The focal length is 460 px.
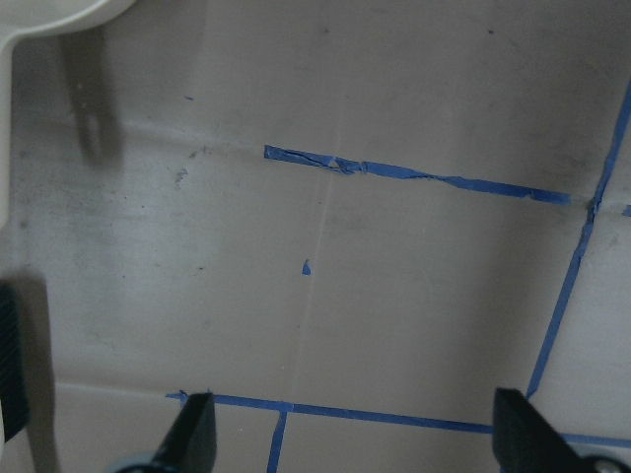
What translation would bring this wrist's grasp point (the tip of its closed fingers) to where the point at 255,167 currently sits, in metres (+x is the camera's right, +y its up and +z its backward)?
(-0.063, 0.115, -0.219)

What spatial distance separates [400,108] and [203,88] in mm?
158

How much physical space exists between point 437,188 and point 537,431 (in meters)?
0.29

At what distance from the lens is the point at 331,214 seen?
0.39m

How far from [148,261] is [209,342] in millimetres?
92

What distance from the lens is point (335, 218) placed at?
0.39 metres

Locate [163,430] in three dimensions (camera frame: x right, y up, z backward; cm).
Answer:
(-15.0, -18.8, -44.5)

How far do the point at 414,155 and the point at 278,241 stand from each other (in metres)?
0.14

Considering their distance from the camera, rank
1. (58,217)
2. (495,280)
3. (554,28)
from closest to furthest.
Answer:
1. (554,28)
2. (58,217)
3. (495,280)

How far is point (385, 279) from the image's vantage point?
411 millimetres

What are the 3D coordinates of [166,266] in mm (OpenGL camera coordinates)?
(-132, -26, -400)

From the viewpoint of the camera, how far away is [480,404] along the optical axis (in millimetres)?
450

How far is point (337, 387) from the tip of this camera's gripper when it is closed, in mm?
292

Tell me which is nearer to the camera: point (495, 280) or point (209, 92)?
point (209, 92)

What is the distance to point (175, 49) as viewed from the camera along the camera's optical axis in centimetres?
35.3

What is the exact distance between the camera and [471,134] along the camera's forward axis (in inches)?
14.89

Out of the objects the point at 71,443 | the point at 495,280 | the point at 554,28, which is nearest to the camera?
the point at 554,28

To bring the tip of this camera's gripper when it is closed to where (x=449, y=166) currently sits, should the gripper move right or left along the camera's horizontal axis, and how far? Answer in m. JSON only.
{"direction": "right", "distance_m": 0.098}

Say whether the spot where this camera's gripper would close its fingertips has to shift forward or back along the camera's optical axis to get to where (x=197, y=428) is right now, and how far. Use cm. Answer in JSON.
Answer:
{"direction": "back", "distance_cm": 3.5}

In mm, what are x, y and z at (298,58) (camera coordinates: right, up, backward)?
(-15, 139, -358)

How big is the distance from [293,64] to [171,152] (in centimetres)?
12.1

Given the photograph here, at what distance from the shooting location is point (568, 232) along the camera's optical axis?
405mm

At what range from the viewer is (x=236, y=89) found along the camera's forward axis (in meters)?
0.36

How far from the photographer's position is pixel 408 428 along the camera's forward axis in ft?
1.49

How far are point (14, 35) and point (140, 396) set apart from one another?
0.32 m

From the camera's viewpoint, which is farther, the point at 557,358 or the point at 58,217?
the point at 557,358
